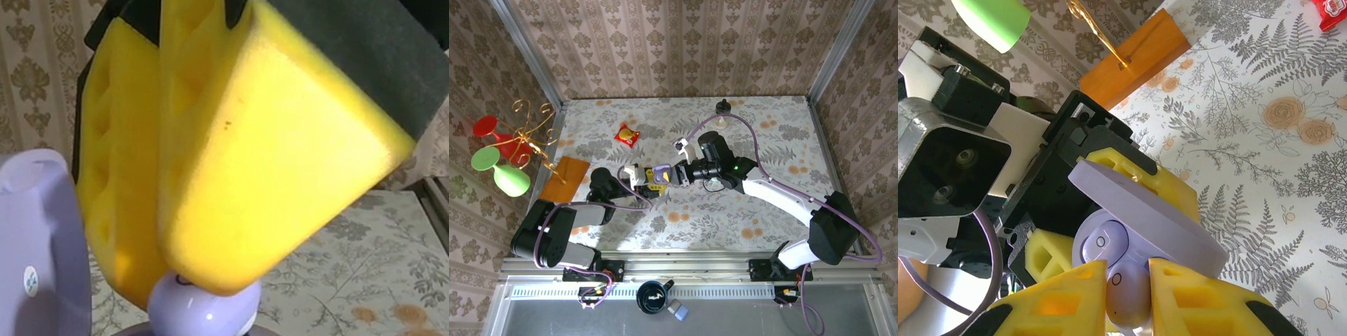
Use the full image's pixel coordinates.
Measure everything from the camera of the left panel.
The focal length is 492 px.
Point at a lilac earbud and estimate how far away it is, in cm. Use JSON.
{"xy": [201, 311], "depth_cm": 7.8}
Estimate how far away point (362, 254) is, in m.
0.526
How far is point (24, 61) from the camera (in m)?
0.774
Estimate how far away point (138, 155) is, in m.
0.096
